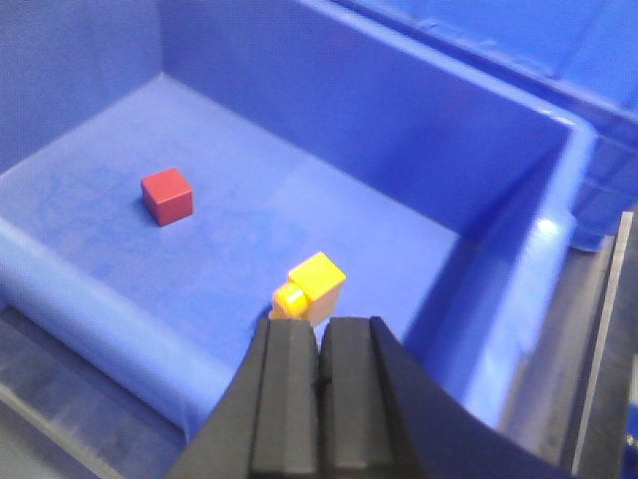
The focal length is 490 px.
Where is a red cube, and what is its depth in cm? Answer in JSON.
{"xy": [166, 192], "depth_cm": 44.9}
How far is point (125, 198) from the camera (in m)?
0.483
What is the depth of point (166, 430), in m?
0.354
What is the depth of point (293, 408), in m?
0.085
